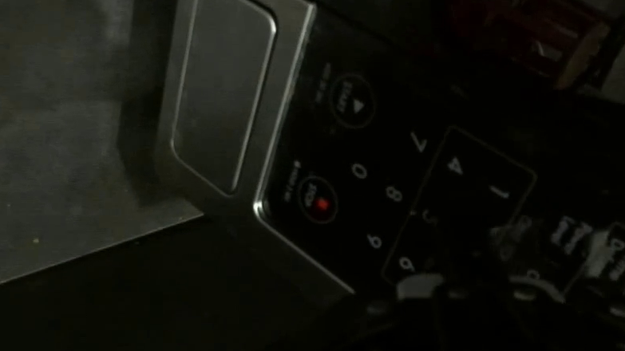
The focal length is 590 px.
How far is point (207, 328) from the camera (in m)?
0.287
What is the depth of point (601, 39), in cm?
14.0
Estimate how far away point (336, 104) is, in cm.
19.0
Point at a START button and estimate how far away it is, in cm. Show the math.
Pixel: (353, 101)
Endpoints: (348, 74), (357, 129)
Apparent size = √((357 - 348)² + (129 - 74)²) = 56 px
True size ≈ 1.7 cm
Distance = focal length · true size / apparent size = 590 · 1.7 / 56 = 17.9 cm
